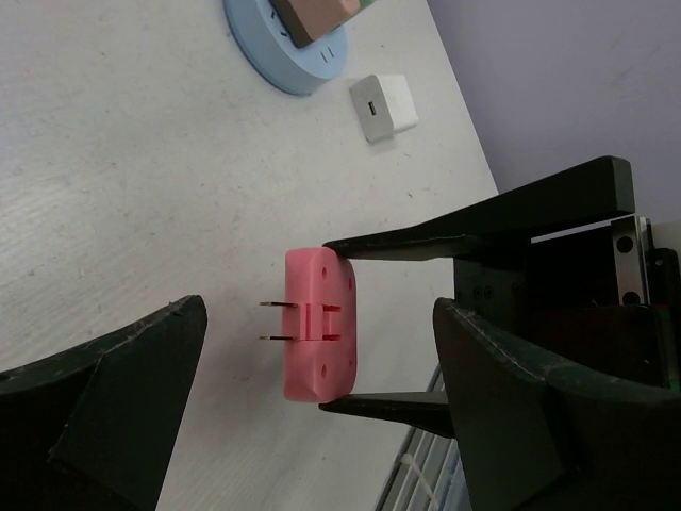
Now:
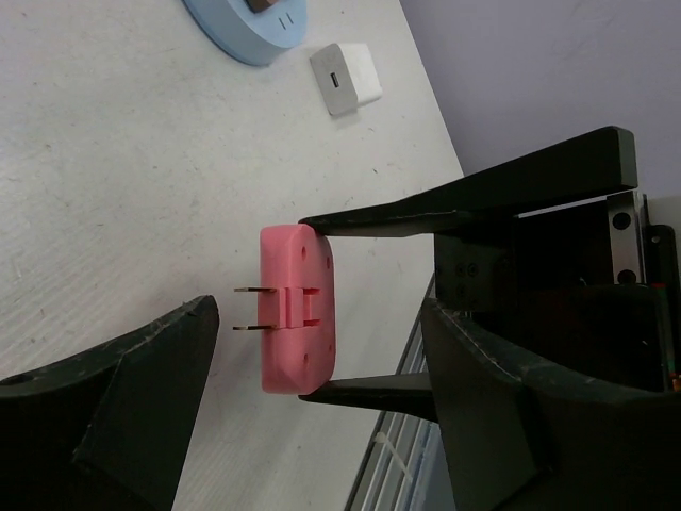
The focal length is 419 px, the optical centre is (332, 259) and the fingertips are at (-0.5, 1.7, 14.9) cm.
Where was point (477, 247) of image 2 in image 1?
[493, 271]
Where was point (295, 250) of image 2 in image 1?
[316, 270]
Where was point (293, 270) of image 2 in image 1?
[313, 288]
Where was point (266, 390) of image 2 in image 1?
[287, 397]
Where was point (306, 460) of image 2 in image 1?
[331, 470]
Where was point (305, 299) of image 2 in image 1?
[325, 315]
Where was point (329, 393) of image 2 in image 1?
[346, 403]
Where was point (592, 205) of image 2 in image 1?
[599, 230]
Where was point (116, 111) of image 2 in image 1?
[172, 134]
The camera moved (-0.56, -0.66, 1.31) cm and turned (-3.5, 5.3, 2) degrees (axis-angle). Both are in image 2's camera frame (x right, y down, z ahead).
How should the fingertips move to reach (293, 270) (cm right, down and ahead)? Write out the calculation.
Match in image 1: (313, 288)
Lens distortion: too large to triangulate
Estimated depth ≈ 15.2 cm
Right of the camera = (x - centre x) × depth / focal length = (293 - 332) × 15.2 / 419 = -1.4 cm
Down from the camera = (y - centre y) × depth / focal length = (270 - 259) × 15.2 / 419 = 0.4 cm
From the fingertips = (right, down, depth) - fingertips = (-1.4, 0.4, 15.2) - (-0.5, 1.7, 14.9) = (-0.9, -1.3, 0.3) cm
Would closing now pinch that exact spot? maybe
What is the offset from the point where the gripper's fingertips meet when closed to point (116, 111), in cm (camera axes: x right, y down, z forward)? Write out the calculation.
Match in image 1: (172, 134)
Lens distortion: small
Without the rotation = (172, 134) rotated by (3.5, -5.3, -2) degrees = (117, 106)
Shift in y = 106 - 111 = -5 px, too small to triangulate
Estimated depth ≈ 20.9 cm
Right of the camera ≈ -10.9 cm
Down from the camera ≈ -7.5 cm
From the fingertips = (right, down, depth) - fingertips = (-10.9, -7.5, 20.9) - (-0.5, 1.7, 14.9) = (-10.4, -9.2, 6.0) cm
Would closing now pinch that exact spot? no
